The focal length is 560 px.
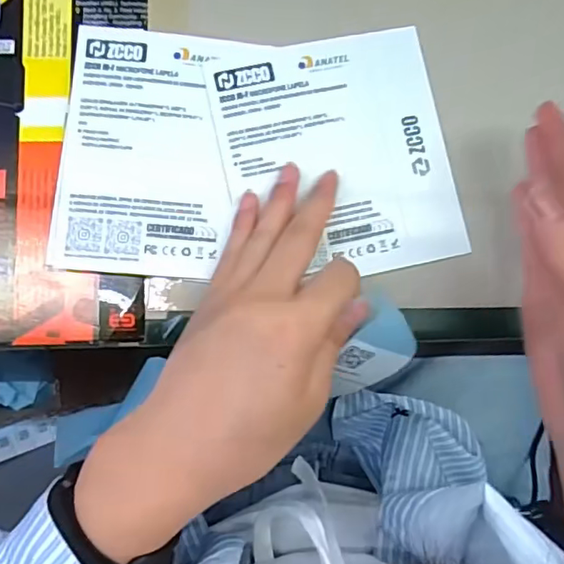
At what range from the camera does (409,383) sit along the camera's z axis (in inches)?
16.28

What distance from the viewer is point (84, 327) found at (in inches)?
10.52

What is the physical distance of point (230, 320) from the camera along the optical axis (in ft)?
0.714

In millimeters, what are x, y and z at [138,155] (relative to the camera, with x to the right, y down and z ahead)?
(-69, -61, 268)

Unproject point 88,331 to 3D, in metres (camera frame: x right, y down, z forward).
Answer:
(-0.093, 0.024, 0.267)

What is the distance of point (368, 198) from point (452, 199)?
43 mm

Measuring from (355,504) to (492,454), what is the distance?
12.7 cm

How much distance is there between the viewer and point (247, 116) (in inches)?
10.75

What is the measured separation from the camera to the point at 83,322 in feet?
0.877

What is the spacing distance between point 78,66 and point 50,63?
0.80 inches

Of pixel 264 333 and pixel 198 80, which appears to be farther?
pixel 198 80

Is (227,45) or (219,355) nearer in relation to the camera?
(219,355)

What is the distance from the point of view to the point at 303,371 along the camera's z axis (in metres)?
0.212

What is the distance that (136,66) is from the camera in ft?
0.894

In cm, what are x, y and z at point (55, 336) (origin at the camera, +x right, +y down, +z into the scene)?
(-10.9, 2.6, 26.7)

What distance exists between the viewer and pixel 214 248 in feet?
0.878

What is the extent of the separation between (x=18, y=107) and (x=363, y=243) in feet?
0.604

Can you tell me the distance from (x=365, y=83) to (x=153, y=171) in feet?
0.377

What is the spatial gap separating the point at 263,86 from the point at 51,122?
106 millimetres

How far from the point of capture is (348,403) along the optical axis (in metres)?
0.420

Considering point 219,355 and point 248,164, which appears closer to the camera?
point 219,355
